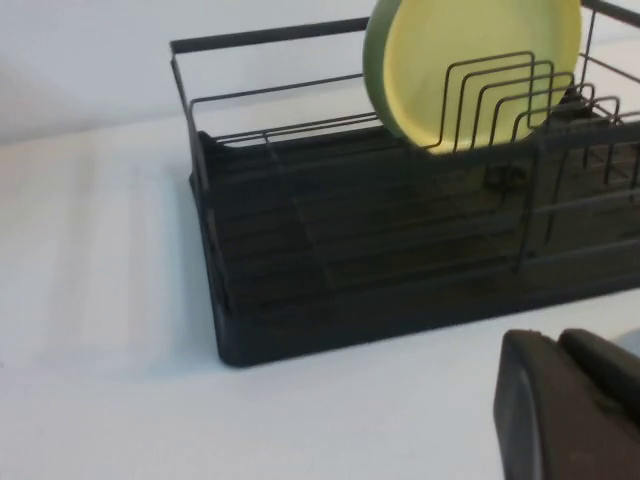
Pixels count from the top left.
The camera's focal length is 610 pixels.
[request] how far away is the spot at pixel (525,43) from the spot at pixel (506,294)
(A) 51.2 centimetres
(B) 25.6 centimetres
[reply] (B) 25.6 centimetres
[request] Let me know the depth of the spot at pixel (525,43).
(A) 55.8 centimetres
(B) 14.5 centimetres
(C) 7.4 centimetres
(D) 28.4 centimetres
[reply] (A) 55.8 centimetres
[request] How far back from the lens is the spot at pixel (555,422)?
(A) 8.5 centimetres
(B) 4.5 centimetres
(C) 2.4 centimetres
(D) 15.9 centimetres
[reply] (A) 8.5 centimetres
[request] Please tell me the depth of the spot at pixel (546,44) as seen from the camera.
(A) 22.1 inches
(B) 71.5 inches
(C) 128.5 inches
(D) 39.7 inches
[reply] (A) 22.1 inches
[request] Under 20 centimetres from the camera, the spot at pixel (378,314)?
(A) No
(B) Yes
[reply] (A) No
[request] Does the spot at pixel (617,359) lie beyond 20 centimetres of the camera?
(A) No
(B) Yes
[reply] (A) No
